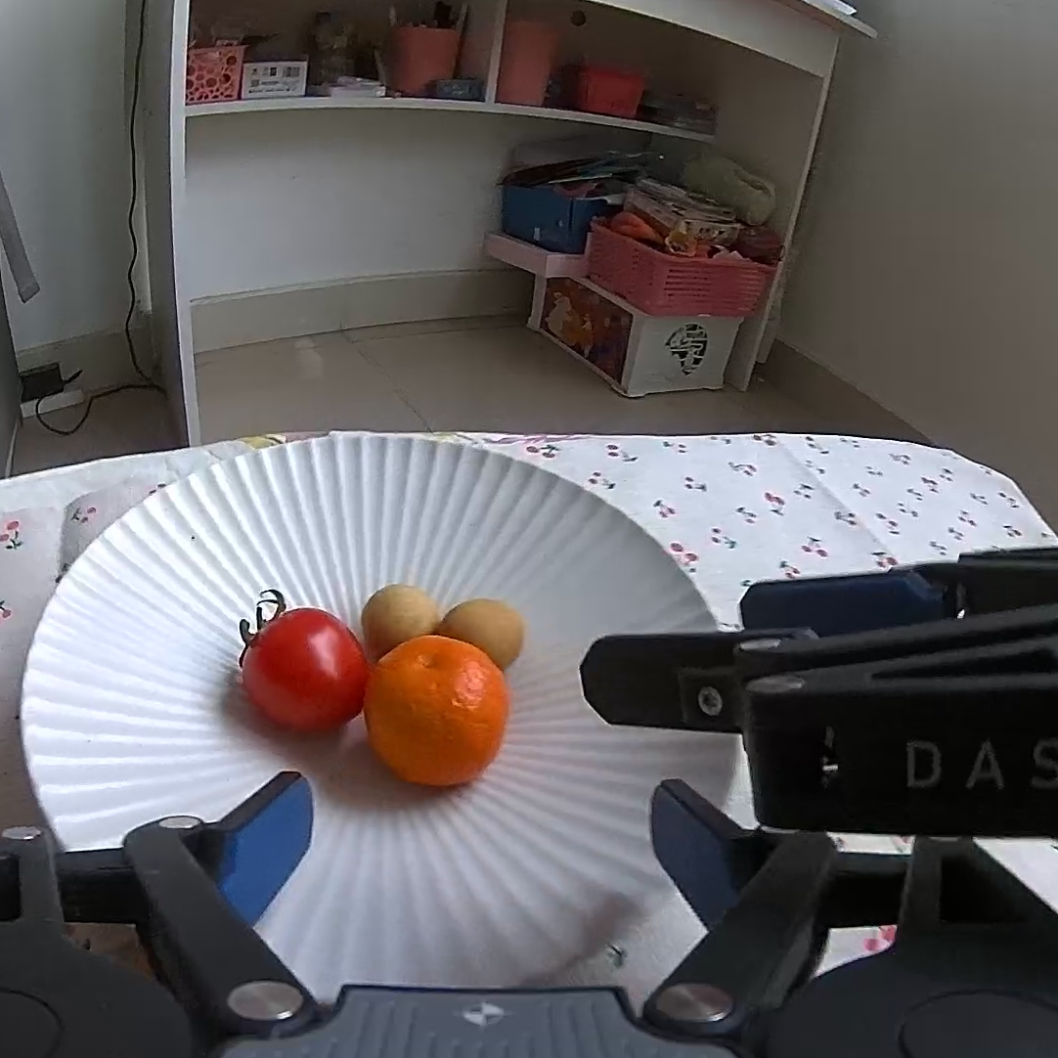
Which one is more in the foreground, the red tomato or the white ribbed plate?
A: the red tomato
B: the white ribbed plate
=> B
Edge to edge, how wide is the red tomato?
A: 2.5 cm
B: 5.4 cm
C: 3.7 cm
=> C
Give the 3D distance separating the white ribbed plate at (506,877) and the red tomato at (305,665).
A: 8.5 cm
B: 13.7 cm
C: 22.3 cm
=> A
